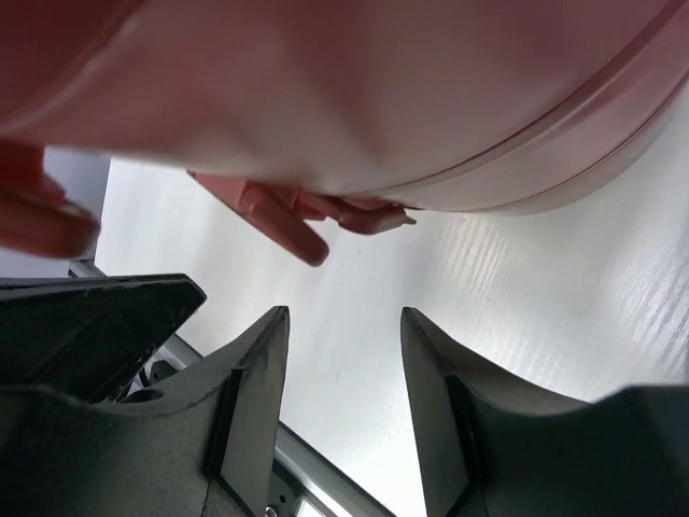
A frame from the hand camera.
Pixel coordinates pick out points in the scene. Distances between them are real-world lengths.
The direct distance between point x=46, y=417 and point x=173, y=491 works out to 3.0 cm.
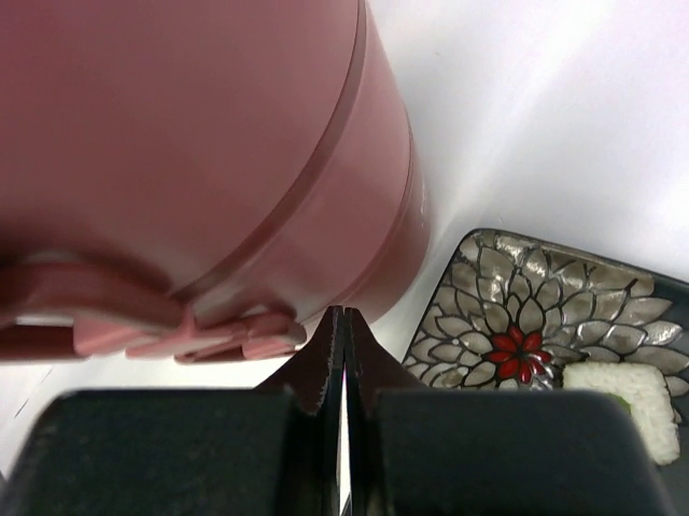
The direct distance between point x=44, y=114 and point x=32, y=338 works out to 5.2 cm.
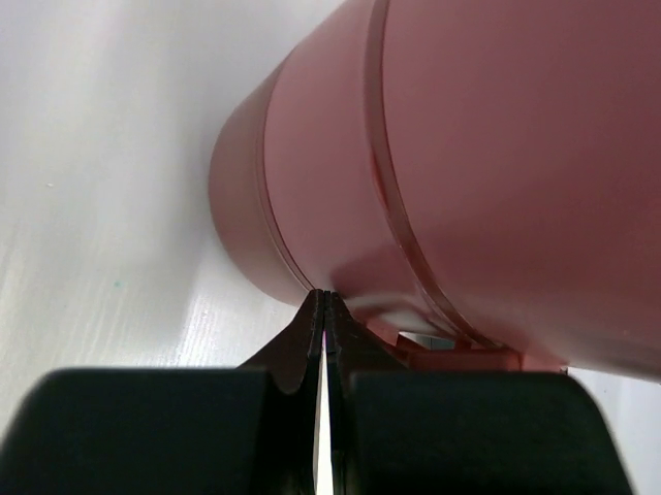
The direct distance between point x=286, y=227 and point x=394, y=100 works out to 7.1 cm.
